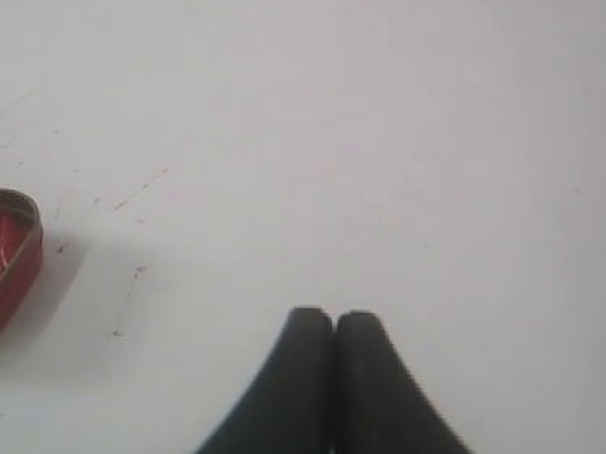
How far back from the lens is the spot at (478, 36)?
21.3 inches.
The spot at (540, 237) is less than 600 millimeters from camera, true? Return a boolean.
True
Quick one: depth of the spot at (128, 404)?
12.5 inches.
